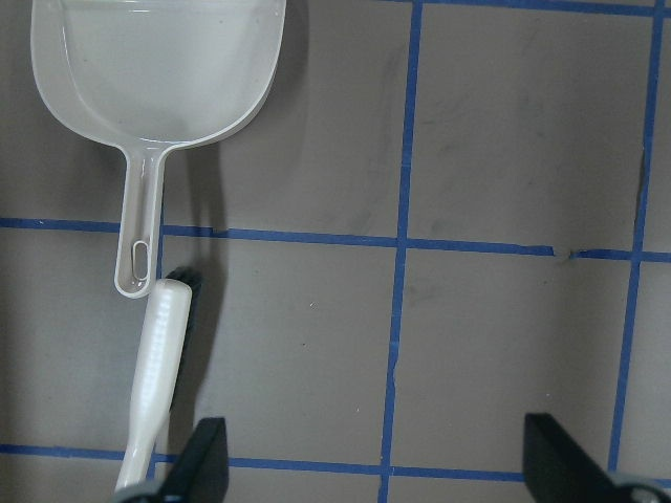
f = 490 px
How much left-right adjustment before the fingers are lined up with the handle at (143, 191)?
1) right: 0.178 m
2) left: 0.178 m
2)
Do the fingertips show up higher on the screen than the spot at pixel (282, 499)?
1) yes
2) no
1)
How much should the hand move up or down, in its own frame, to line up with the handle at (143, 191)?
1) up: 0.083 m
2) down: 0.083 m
1)
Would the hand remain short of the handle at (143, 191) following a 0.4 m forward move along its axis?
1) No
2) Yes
1)
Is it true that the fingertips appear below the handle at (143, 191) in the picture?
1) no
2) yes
2)
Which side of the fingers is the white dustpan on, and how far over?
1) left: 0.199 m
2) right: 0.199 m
1)
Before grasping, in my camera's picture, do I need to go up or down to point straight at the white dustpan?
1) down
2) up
2)
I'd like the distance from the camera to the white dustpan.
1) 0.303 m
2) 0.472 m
2)
